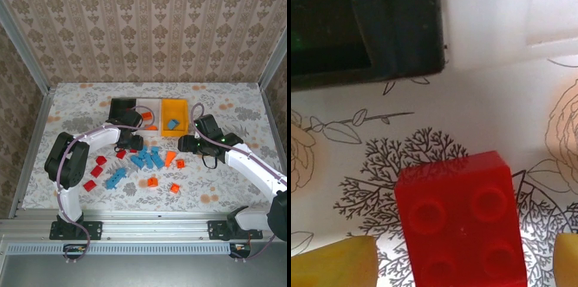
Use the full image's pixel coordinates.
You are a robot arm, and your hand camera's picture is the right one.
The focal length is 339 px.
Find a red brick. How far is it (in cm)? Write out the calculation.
Position in the image: (457, 212)
Edge pixels: (406, 242), (518, 219)
Span in the image = sqrt((518 - 406)**2 + (242 - 219)**2) = 114 px
Physical span ~ 3.0 cm
Depth = focal length * physical span / span in the image = 339 * 3.0 / 114 = 8.9 cm
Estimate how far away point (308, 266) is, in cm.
7.3
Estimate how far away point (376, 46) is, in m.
0.065
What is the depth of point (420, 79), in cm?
10.4
